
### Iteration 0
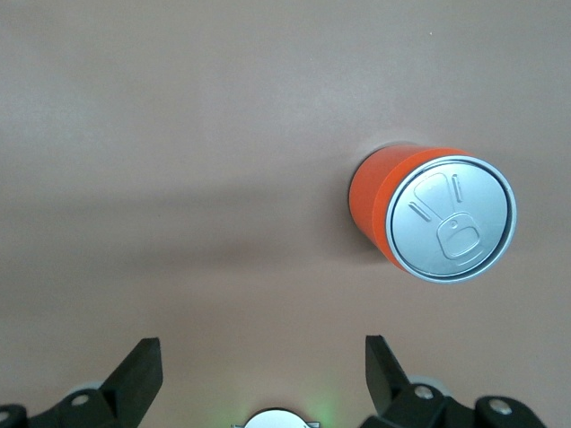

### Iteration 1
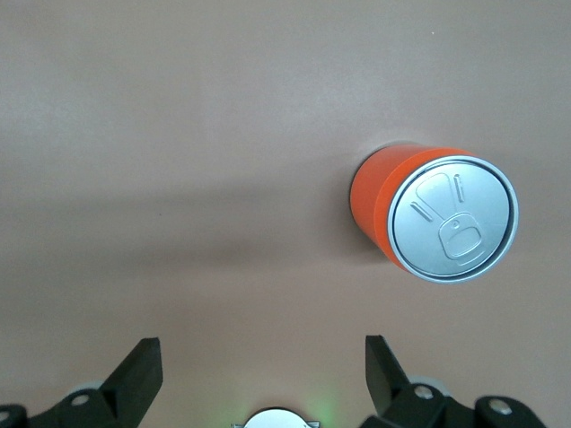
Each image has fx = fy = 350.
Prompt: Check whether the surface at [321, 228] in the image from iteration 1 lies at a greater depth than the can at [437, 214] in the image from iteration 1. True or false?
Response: true

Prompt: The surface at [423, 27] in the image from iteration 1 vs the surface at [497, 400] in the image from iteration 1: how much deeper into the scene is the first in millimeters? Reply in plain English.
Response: About 470 mm.

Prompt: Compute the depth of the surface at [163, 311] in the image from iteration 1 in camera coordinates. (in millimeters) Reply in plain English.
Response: About 680 mm.

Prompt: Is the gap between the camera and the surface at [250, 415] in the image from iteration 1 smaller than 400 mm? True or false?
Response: false

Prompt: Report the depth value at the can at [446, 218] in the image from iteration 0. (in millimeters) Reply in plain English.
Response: The depth is 427 mm.

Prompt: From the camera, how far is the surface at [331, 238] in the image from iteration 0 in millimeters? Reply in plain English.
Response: 646 mm.

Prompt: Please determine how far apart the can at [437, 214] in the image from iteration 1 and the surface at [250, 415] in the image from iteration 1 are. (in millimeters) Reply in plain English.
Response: Estimated: 591 mm.

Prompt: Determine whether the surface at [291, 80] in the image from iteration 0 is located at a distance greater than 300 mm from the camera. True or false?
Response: true

